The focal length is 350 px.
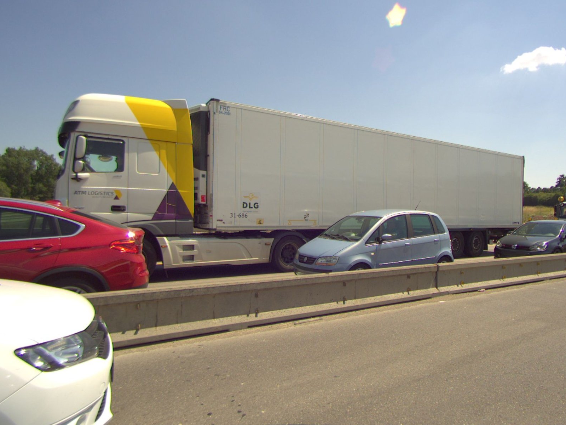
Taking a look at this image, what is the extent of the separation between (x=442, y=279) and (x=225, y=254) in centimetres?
480

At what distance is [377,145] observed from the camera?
10.5 m

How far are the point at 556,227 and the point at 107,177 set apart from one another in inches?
522

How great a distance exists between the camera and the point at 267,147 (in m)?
8.76

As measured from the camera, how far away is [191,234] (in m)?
8.19

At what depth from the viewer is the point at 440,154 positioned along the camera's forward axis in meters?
12.0

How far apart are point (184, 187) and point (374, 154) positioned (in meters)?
5.72

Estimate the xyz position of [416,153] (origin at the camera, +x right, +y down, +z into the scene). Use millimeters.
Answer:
(4449, -1868, 11379)

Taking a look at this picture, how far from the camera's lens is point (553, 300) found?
6080 millimetres

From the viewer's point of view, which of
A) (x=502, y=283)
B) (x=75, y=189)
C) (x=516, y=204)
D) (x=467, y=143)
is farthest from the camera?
(x=516, y=204)

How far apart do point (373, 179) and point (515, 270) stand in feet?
14.4

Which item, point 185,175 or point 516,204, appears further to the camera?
point 516,204

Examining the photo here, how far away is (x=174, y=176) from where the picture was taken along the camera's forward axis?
780 cm

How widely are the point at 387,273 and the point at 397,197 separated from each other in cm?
568

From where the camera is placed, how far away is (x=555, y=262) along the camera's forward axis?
29.1ft

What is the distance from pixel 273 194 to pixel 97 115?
4098mm

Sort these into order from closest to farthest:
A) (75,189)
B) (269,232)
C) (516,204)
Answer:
(75,189), (269,232), (516,204)

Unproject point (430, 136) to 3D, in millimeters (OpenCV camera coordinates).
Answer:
(5072, -2487, 11739)

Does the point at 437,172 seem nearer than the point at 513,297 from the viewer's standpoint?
No

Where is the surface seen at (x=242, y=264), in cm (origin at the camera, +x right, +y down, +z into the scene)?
(-111, 138, 975)

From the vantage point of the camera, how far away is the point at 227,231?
30.0 feet

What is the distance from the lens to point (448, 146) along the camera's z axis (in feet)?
39.9

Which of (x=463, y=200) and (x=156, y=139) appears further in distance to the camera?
(x=463, y=200)
